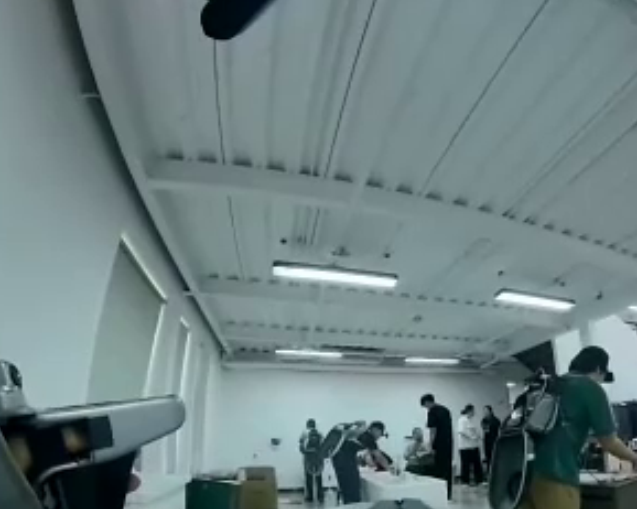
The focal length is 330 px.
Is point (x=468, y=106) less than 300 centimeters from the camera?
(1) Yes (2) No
1
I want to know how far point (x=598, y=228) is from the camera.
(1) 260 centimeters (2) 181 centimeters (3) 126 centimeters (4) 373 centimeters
1
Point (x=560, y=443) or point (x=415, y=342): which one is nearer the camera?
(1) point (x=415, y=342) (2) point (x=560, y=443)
2
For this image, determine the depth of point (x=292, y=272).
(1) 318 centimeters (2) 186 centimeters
1
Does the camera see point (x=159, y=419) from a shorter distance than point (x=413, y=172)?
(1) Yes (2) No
1
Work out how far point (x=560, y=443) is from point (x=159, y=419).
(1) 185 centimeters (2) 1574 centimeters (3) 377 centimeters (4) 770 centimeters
1
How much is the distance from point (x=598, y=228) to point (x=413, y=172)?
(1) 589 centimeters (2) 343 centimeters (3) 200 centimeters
3
